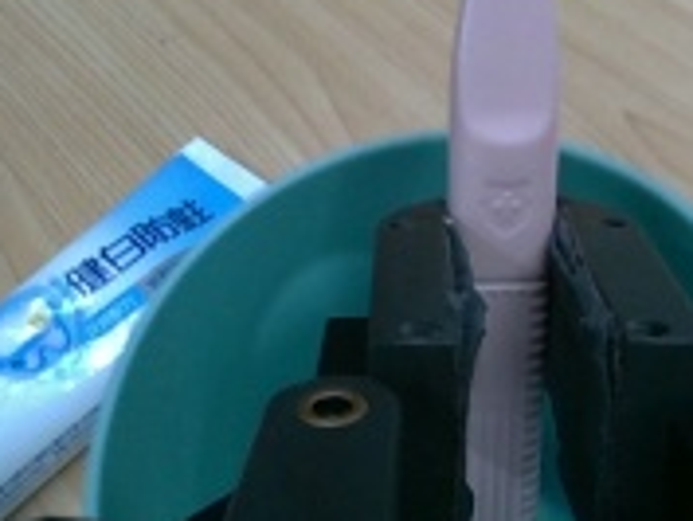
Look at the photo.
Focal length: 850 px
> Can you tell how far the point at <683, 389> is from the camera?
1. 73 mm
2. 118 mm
1
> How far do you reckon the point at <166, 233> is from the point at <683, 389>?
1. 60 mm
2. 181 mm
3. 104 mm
2
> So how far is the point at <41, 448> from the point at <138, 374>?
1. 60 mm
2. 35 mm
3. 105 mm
3
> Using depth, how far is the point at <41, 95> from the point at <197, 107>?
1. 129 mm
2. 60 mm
2
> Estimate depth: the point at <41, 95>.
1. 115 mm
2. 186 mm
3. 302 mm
3
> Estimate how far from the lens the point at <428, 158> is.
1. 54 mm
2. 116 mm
2
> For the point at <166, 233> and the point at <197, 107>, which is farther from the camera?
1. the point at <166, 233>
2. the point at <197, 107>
2
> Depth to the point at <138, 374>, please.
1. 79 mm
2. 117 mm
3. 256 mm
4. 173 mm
2
